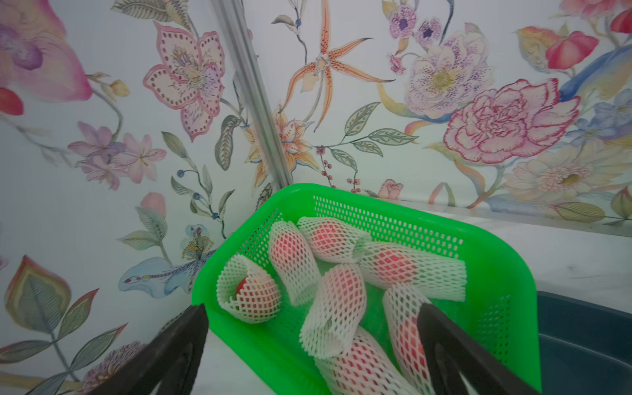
Question: the camera and the spot at pixel (x=147, y=281) less than 20 cm apart? Reply YES or NO.
Answer: NO

Question: Can you see whether the spot at pixel (x=469, y=284) or the spot at pixel (x=555, y=295) is farther from the camera?
Answer: spot at pixel (x=469, y=284)

Question: Tell me how far into the scene the spot at pixel (x=90, y=87) sits, measured from the camera. I need it in centimetres. Just the number.
Answer: 24.8

Question: So is the spot at pixel (x=527, y=250) further from the camera than 60 cm, would you say? Reply YES or NO.
Answer: NO

